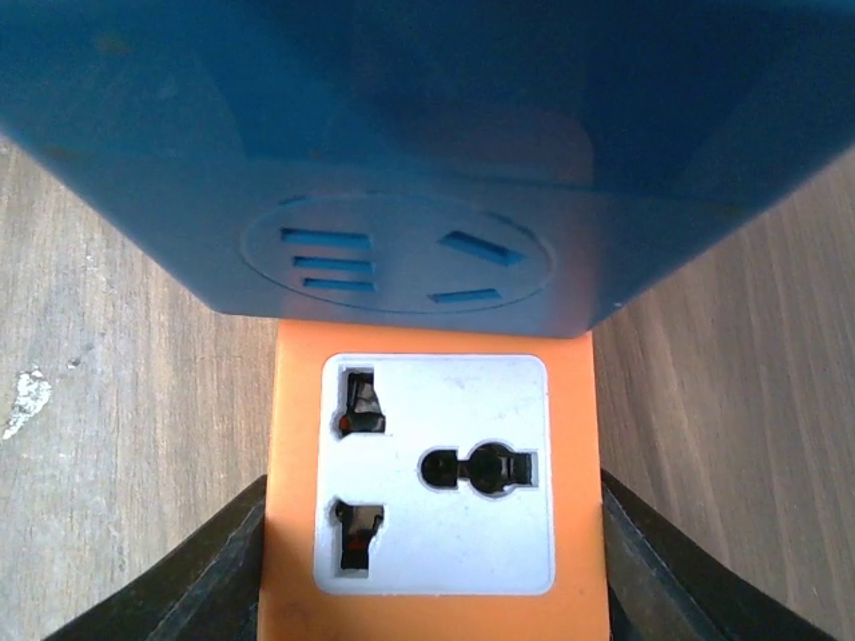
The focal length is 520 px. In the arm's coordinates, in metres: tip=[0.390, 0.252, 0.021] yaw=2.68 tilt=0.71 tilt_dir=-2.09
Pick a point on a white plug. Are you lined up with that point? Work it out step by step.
White plug: at (473, 534)
Where the gripper would land if lowered vertically: (432, 502)
Error right in the picture: about 0.005 m
Error up in the picture: about -0.003 m
Picture right, in the arm's axes = (cos(yaw), sin(yaw)) = (cos(2.68), sin(2.68)) = (-0.895, 0.445)
Picture up, in the arm's axes = (-sin(yaw), cos(yaw)) = (-0.445, -0.895)
Move = error right * picture right + error up * picture up = 0.005 * (-0.895, 0.445) + (-0.003) * (-0.445, -0.895) = (-0.003, 0.005) m
Goal = tip + move = (0.390, 0.252) + (-0.003, 0.005) = (0.387, 0.257) m
Distance to move = sqrt((-0.003)^2 + 0.005^2) = 0.006 m
Lined up (within 0.02 m)? 0.006 < 0.02, so yes
